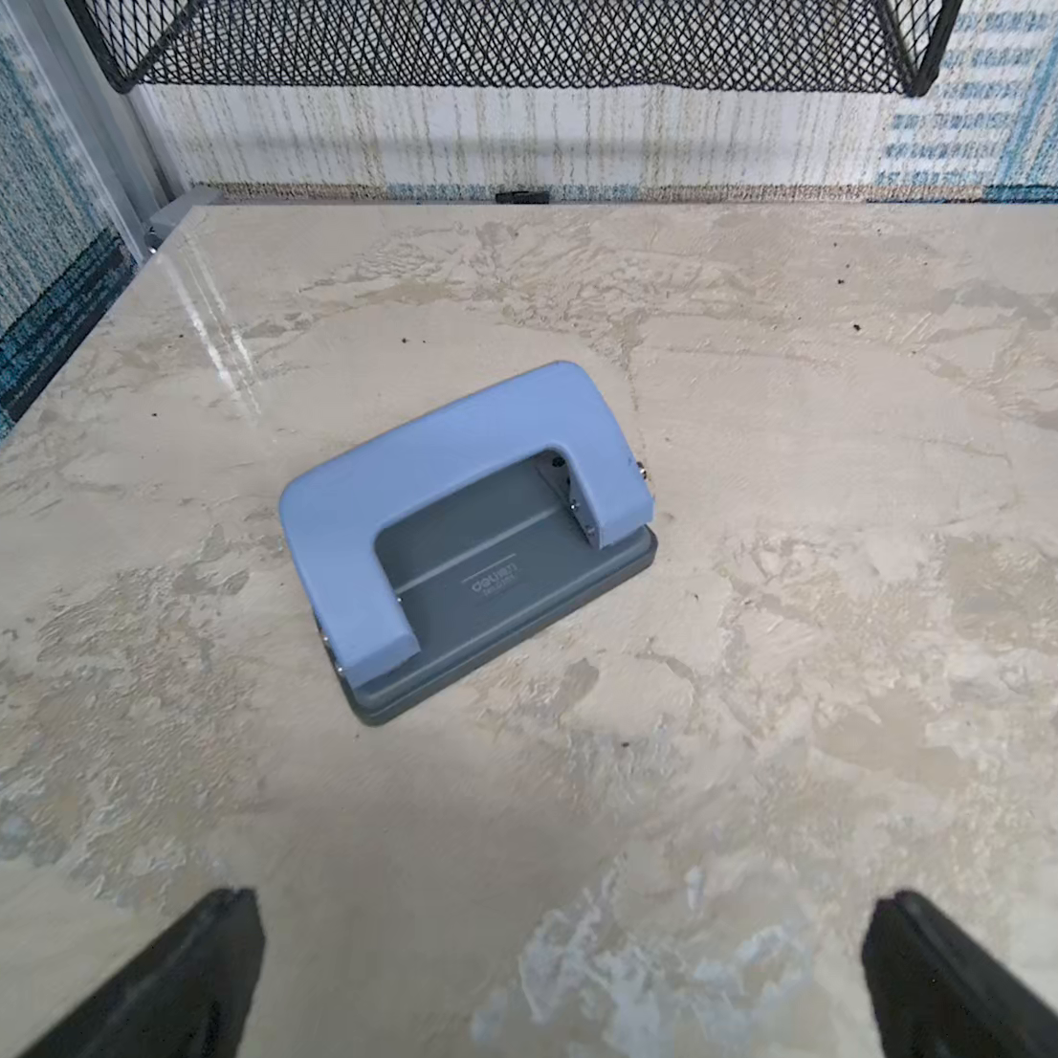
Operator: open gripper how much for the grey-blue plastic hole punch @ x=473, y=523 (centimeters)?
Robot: 6.6 cm
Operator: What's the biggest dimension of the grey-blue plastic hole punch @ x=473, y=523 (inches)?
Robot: 3.8 in
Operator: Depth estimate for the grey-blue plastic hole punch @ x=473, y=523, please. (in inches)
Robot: 8.0 in
